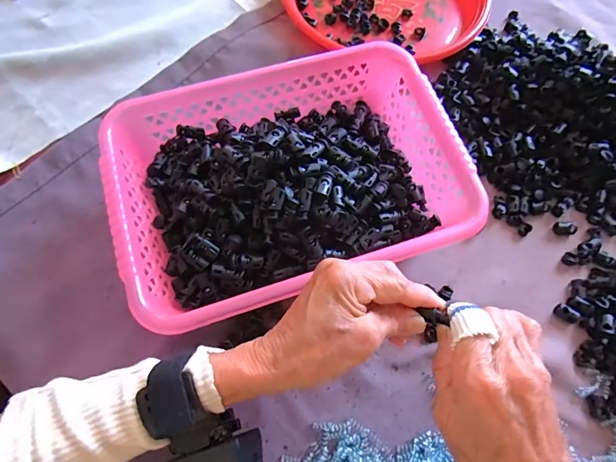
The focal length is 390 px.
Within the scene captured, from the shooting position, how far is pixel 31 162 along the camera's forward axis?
418mm

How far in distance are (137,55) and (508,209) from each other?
0.459 metres

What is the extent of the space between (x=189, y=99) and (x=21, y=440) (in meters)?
0.295

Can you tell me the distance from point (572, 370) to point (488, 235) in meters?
0.146

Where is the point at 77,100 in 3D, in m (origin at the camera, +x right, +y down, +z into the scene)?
(-0.264, -0.150, 0.449)

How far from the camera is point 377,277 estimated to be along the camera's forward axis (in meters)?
0.246

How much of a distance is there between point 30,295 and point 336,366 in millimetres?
310

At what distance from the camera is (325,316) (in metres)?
0.231

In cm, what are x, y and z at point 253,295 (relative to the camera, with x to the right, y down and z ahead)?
(-4.2, 5.0, 30.5)

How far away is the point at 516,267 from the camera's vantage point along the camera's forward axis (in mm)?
398

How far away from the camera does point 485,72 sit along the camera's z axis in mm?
450

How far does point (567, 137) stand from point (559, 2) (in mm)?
255

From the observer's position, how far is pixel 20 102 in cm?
44.6

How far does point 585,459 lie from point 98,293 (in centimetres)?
46.2

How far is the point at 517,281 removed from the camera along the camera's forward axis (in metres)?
0.392

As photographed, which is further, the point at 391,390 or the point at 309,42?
the point at 309,42

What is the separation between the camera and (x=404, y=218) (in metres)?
0.388

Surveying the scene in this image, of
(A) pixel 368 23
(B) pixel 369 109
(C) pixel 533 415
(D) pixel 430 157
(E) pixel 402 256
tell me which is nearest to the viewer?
(C) pixel 533 415

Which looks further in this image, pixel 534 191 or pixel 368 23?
pixel 368 23

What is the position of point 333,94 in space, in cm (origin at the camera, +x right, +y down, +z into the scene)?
(2.8, -14.7, 42.1)

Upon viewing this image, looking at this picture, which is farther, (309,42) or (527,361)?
(309,42)

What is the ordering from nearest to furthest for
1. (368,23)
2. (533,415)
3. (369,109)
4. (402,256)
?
1. (533,415)
2. (402,256)
3. (369,109)
4. (368,23)

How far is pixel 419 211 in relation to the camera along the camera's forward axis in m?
0.394
